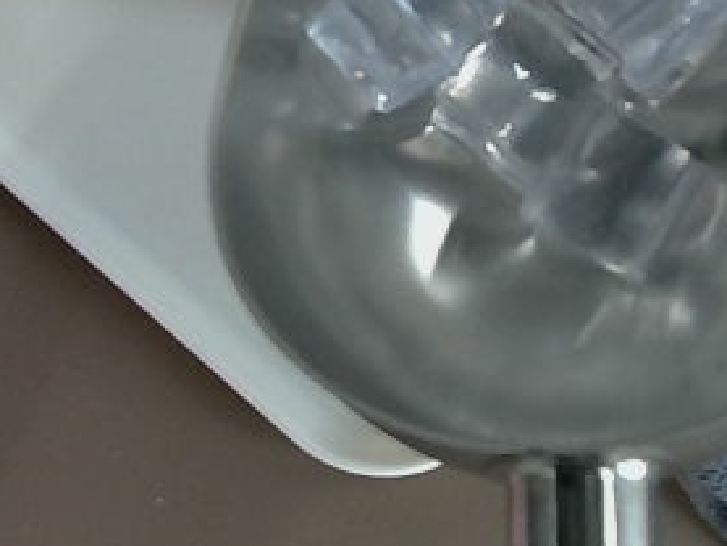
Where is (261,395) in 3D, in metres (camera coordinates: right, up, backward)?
(-0.026, -0.031, -0.310)

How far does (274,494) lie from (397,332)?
17.7cm

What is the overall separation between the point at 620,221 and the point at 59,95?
0.703ft

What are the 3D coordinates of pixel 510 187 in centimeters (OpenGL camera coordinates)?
(1.9, 1.1, -15.6)

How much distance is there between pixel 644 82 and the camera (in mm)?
155

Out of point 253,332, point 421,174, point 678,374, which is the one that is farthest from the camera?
point 253,332

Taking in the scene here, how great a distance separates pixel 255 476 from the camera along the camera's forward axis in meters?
0.318

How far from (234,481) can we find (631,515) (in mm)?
216

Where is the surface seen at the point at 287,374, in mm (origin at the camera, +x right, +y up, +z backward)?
(-19, -26, -314)

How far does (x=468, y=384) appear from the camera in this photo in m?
0.142

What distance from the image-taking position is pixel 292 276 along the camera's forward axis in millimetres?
154

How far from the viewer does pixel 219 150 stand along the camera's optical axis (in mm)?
161

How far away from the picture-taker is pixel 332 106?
16.1 cm

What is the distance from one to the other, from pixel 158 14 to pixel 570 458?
0.241 metres

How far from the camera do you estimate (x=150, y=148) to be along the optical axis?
12.81 inches

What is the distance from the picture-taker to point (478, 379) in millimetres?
142

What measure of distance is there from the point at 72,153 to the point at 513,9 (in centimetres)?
19.3

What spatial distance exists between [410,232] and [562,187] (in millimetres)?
20

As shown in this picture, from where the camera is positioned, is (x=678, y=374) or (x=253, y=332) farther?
(x=253, y=332)

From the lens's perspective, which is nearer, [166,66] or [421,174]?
[421,174]

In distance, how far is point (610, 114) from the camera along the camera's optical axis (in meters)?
0.155

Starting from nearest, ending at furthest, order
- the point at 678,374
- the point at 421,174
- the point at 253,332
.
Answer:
the point at 678,374
the point at 421,174
the point at 253,332

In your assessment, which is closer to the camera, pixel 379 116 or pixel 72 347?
pixel 379 116
